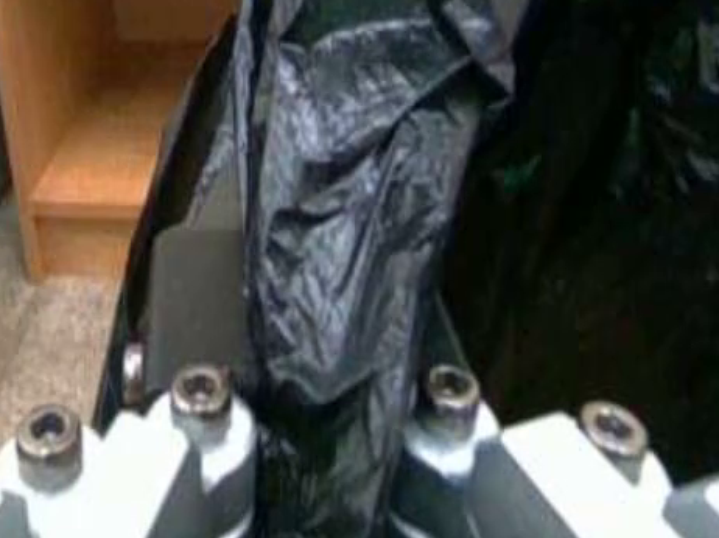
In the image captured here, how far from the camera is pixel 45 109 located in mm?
671

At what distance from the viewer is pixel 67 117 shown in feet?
2.392

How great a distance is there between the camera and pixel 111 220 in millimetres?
680

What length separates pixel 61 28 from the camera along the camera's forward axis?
0.700m

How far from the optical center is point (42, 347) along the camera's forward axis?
2.094 ft

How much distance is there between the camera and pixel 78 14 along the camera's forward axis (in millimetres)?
745

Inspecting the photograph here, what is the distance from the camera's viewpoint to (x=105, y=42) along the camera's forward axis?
2.755 feet
